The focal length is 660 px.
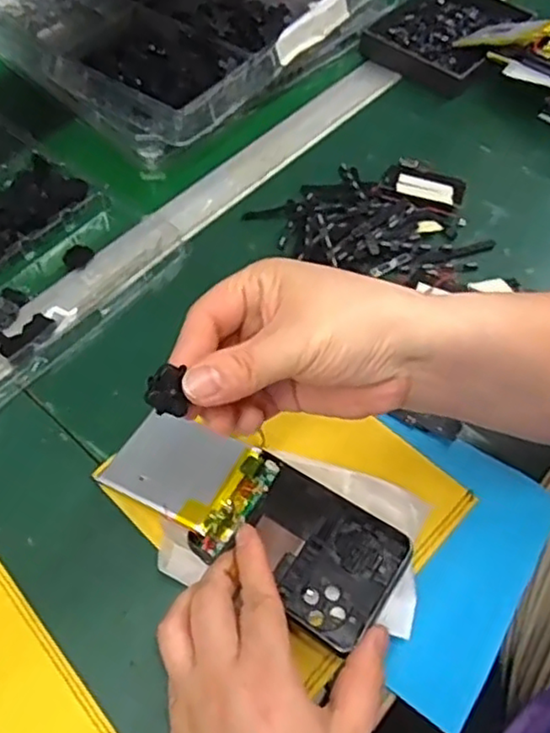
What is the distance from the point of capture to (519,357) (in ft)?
1.010

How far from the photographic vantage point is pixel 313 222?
499 mm

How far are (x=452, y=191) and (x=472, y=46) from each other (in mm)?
186

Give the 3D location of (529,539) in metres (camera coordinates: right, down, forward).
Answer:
(0.144, 0.098, 0.399)

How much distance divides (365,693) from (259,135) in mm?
474

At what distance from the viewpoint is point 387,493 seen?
39.5cm

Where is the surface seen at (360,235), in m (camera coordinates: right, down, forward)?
(0.062, -0.097, 0.493)

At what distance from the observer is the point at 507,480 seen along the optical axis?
1.351ft

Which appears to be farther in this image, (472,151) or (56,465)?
(472,151)

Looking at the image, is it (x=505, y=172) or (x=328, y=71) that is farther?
(x=328, y=71)

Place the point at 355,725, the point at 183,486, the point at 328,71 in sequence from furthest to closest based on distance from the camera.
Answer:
the point at 328,71, the point at 183,486, the point at 355,725

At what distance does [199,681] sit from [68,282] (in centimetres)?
29.7

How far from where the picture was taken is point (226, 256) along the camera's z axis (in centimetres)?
49.8

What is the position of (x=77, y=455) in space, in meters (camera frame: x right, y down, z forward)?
(-0.124, 0.056, 0.409)

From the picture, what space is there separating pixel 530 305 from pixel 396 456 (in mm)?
129

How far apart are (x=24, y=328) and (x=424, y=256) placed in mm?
297

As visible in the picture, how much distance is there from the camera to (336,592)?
0.363 meters

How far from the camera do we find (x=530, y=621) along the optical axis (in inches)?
23.15

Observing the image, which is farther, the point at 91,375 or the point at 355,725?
the point at 91,375

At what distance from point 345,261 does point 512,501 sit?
0.199 meters

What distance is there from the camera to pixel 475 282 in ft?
1.634

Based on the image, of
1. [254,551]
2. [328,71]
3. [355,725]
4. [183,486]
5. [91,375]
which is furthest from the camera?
[328,71]

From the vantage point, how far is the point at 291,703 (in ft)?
0.965
